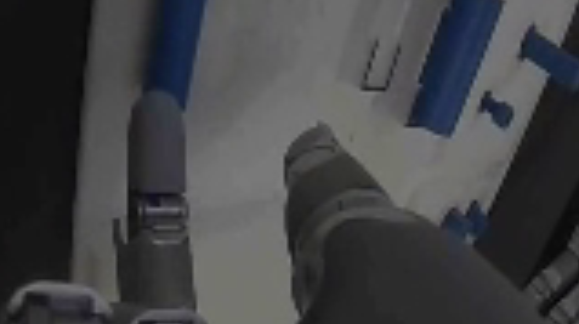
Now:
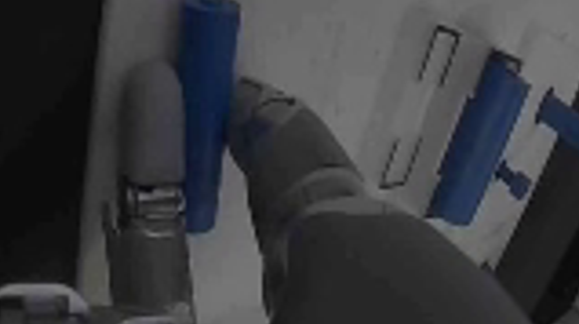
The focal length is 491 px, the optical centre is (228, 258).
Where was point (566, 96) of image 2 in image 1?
[553, 37]
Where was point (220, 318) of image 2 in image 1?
[212, 204]
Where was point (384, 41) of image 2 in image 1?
out of view
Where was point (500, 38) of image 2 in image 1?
out of view
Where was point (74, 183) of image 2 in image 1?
[80, 46]
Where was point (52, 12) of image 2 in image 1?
out of view
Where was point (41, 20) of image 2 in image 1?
out of view
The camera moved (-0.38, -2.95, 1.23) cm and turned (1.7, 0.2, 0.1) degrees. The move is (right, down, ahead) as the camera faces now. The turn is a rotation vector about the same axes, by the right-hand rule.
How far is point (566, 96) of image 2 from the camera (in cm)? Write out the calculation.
Match in image 1: (553, 37)
Lens distortion: too large to triangulate
Estimated depth ≈ 30.6 cm
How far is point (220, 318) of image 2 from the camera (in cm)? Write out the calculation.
Match in image 1: (212, 204)
Lens distortion: too large to triangulate
Estimated depth ≈ 18.5 cm
